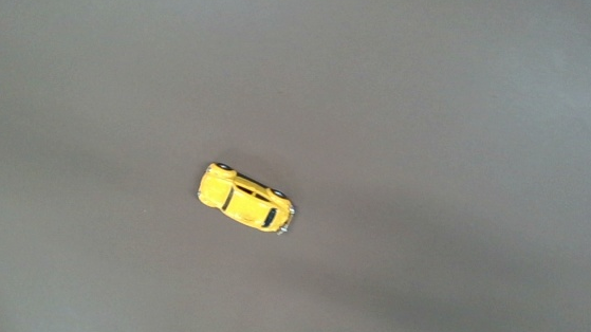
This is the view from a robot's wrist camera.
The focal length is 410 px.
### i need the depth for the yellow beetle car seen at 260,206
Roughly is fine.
44 centimeters.

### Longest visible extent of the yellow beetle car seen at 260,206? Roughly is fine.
11 centimeters.

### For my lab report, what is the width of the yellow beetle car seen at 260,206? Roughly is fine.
5 centimeters.

